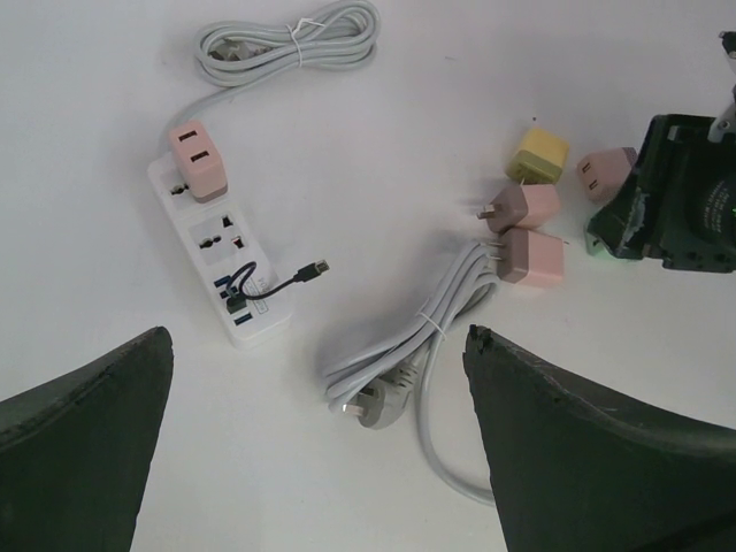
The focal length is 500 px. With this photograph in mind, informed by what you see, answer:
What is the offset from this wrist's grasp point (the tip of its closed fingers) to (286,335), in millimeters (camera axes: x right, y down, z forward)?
(-47, 27, 222)

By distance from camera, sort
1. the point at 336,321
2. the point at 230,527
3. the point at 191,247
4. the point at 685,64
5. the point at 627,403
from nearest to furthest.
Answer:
1. the point at 627,403
2. the point at 230,527
3. the point at 191,247
4. the point at 336,321
5. the point at 685,64

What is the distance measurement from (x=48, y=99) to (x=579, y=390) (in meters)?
0.47

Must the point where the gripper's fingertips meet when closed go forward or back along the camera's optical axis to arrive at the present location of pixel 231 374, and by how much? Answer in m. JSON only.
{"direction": "forward", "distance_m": 0.204}

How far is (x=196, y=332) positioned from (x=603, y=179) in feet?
1.21

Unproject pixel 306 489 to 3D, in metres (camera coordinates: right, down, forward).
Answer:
(-0.043, 0.147, 0.337)

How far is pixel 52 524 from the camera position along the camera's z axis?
0.08 meters

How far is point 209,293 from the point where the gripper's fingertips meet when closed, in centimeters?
21.5

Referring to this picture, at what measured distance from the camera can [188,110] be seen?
416 millimetres

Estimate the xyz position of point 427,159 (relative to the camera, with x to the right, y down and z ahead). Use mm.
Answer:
(52, -105, 452)

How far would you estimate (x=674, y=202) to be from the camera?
0.34 m

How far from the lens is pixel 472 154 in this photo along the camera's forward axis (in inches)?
18.27

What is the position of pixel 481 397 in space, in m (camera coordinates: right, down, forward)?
(0.030, 0.033, 0.137)

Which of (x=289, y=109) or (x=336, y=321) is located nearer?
(x=336, y=321)

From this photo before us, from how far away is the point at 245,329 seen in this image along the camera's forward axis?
0.34 meters

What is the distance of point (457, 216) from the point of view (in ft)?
1.44

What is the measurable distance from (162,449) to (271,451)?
75mm

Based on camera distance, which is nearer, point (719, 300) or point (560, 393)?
point (560, 393)

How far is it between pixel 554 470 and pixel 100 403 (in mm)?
89

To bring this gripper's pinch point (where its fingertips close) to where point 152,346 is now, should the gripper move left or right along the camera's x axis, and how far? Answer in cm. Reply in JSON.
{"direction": "left", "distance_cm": 4.1}

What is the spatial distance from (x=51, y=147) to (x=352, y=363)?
30.3 centimetres

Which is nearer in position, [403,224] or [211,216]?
[211,216]

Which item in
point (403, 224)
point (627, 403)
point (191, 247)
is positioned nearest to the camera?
point (627, 403)

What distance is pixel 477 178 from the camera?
17.94 inches

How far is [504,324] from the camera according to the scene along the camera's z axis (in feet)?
1.35

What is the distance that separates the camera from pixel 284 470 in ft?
1.11

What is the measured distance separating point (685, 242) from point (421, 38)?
0.31 m
